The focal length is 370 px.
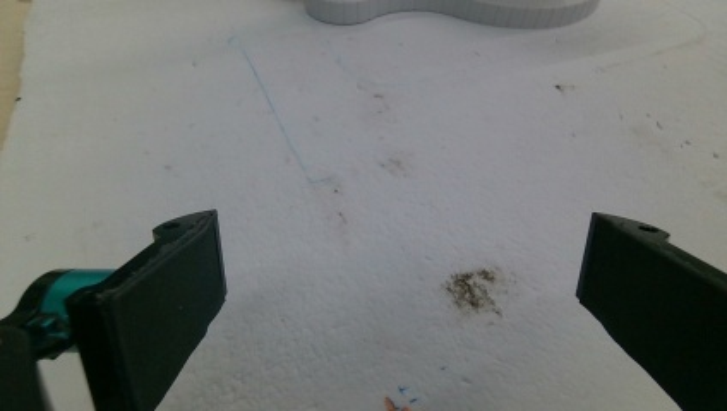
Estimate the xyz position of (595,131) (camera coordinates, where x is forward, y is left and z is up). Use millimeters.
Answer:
(210, -132, 43)

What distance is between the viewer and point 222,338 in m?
0.138

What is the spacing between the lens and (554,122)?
214 millimetres

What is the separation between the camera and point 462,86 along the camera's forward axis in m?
0.232

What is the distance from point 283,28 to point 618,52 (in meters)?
0.238

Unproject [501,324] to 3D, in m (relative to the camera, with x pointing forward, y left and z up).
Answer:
(0.144, -0.053, -0.046)

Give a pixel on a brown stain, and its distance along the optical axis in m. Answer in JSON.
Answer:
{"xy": [474, 288], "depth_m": 0.152}

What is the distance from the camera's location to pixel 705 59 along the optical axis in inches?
10.17

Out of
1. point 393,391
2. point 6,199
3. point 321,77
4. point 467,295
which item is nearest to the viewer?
point 393,391

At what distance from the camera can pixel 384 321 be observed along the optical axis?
14.4 cm

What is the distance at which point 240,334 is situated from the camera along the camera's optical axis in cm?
13.9

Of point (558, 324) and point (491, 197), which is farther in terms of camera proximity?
point (491, 197)

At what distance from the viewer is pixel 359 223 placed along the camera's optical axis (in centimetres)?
16.9

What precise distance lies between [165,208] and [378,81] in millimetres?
142

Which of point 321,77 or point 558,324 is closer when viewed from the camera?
point 558,324

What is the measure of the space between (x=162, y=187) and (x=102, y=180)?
0.031 meters

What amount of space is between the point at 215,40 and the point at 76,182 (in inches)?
5.24

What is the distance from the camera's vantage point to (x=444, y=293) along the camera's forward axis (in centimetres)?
15.1
